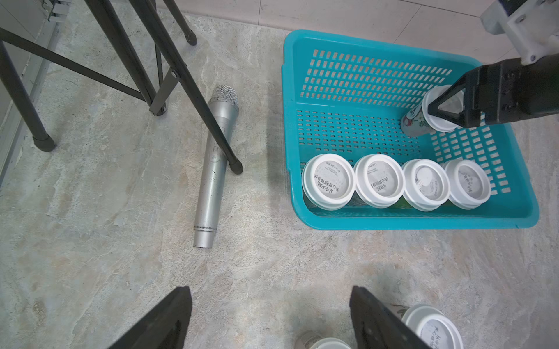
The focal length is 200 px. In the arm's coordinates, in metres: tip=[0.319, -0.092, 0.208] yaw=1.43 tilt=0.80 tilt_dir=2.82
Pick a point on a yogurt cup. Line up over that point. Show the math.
Yogurt cup: pixel (412, 125)
Going straight down, the gripper lands at: (247, 264)
Gap right in the picture ≈ 0.297 m
Gap up in the picture ≈ 0.223 m
Picture right, in the arm's axes = (cos(yaw), sin(yaw)) = (cos(1.43), sin(1.43)) = (0.140, 0.990)
Picture up, in the arm's axes = (-sin(yaw), cos(yaw)) = (-0.990, 0.140)
Move = gap right × picture right + gap up × picture up = 0.297 × (0.140, 0.990) + 0.223 × (-0.990, 0.140) = (-0.179, 0.325) m
Target = tip + move = (0.319, -0.092) + (-0.179, 0.325) = (0.140, 0.233) m
Length of the move = √((-0.179)² + 0.325²) = 0.371 m
Lined up to begin with (within 0.02 m)? 0.371 ≥ 0.02, so no
